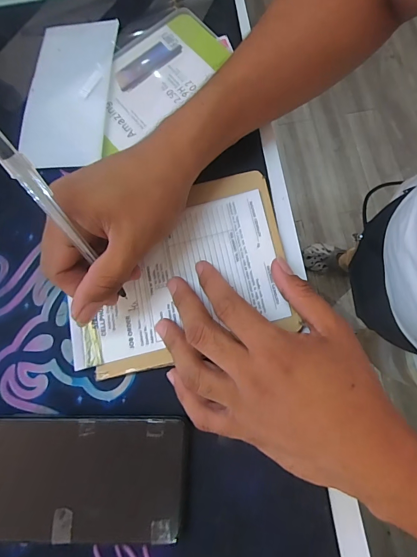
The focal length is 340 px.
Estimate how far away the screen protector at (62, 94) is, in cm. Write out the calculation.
Edges: (76, 24), (57, 168)
Real size ≈ 13.5 cm
Size in pixels = sqrt((76 - 57)^2 + (168 - 24)^2) = 145 px
Depth = focal length * real size / size in pixels = 340 * 13.5 / 145 = 31.7 cm
